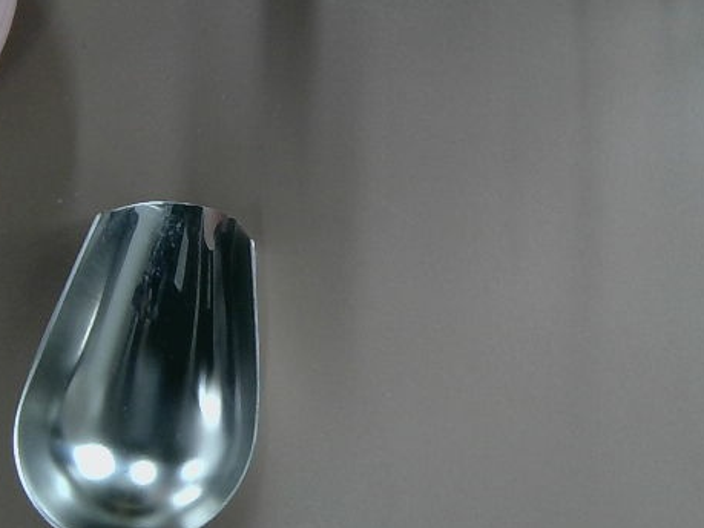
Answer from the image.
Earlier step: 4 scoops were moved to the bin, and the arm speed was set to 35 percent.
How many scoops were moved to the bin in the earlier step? In the earlier step, 4 scoops were moved to the bin.
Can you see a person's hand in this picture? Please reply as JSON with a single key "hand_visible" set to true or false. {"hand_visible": false}
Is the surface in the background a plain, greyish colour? Yes, plain greyish.
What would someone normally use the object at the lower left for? Scooping up loose or dry material
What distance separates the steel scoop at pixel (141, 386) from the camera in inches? 11.9in
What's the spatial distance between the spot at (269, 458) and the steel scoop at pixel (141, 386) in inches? 2.8in
